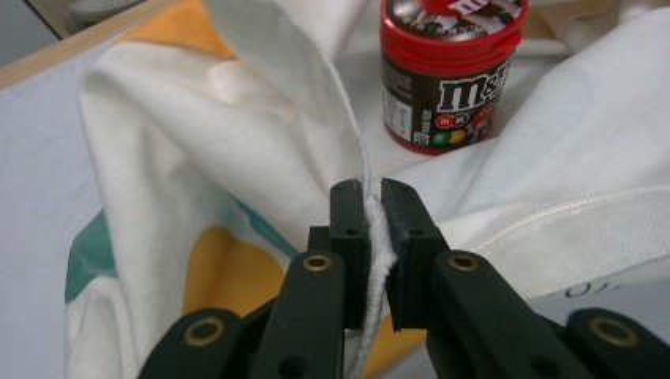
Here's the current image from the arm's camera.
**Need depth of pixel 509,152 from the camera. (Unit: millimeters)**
132 mm.

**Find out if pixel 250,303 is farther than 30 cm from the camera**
No.

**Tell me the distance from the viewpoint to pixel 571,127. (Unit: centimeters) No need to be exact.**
13 cm.

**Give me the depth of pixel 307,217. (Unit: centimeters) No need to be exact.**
11 cm.

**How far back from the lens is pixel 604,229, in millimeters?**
98 mm.

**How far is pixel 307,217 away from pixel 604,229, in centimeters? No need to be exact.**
9 cm.

